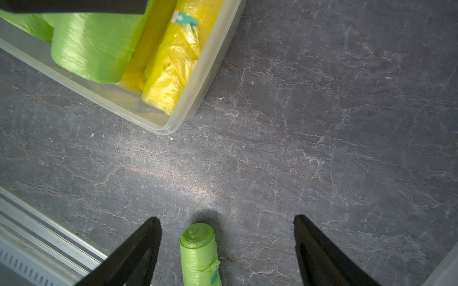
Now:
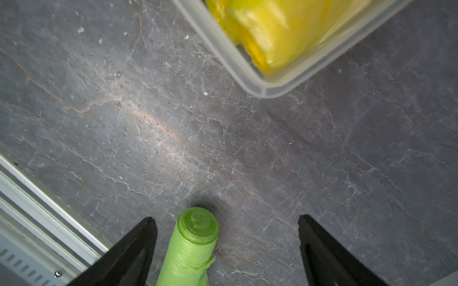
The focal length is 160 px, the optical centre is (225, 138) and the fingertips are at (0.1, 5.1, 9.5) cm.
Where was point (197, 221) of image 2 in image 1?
[193, 232]
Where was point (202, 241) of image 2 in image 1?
[198, 245]
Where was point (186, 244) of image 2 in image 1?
[188, 252]
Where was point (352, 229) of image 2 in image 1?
[338, 197]
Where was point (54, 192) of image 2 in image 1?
[101, 246]
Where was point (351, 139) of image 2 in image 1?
[288, 123]
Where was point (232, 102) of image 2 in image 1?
[190, 136]
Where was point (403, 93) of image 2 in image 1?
[310, 73]
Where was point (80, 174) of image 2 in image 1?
[114, 226]
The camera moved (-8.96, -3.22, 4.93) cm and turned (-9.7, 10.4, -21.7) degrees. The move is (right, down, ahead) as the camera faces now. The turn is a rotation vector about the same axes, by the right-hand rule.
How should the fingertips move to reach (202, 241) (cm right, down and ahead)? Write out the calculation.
Match in image 1: (198, 245)
Lens distortion: small
Without the rotation = (198, 245) rotated by (9.7, -10.4, 21.7) degrees = (138, 194)
Disparity in x = 138 - 202 = -64 px
Pixels from centre = 138 - 225 = -87 px
Depth = (focal length * move right - pixels from centre * move ahead) / disparity = (160 * (-8.96) - (-87) * 4.93) / (-64) = (-1433.6 - (-428.91)) / (-64) = -1004.69 / (-64) = 15.7 cm
Right of the camera ~ -2.3 cm
Down from the camera ~ 9.4 cm
From the fingertips = (right, down, depth) - fingertips = (-2.3, 9.4, 15.7) - (0.1, 5.1, 9.5) = (-2.4, 4.3, 6.2) cm
If I closed now, would that point be between the fingertips? no
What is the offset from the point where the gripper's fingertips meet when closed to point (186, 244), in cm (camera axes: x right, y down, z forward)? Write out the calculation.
Match in image 1: (188, 252)
Lens distortion: small
Without the rotation = (188, 252) rotated by (9.7, -10.4, 21.7) degrees = (126, 197)
Disparity in x = 126 - 186 = -60 px
Pixels from centre = 126 - 225 = -99 px
Depth = (focal length * move right - pixels from centre * move ahead) / disparity = (160 * (-8.96) - (-99) * 4.93) / (-60) = (-1433.6 - (-488.07)) / (-60) = -945.53 / (-60) = 15.8 cm
Right of the camera ~ -3.8 cm
Down from the camera ~ 9.8 cm
From the fingertips = (right, down, depth) - fingertips = (-3.8, 9.8, 15.8) - (0.1, 5.1, 9.5) = (-3.9, 4.7, 6.3) cm
If I closed now, would that point be between the fingertips? no
